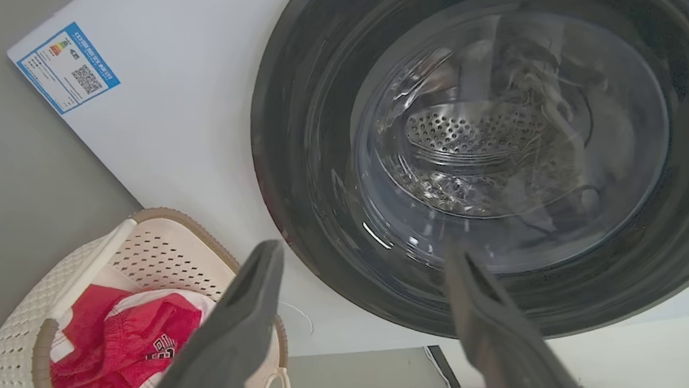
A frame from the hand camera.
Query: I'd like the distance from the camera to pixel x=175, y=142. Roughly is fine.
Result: 19 in from the camera.
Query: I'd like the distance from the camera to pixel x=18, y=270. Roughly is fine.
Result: 17 in from the camera.
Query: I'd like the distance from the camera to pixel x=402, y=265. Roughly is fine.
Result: 19 in from the camera.
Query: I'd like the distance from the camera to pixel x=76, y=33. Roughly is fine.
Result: 17 in from the camera.
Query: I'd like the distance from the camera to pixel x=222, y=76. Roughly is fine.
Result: 16 in from the camera.
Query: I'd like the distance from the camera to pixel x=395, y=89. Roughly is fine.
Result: 16 in from the camera.
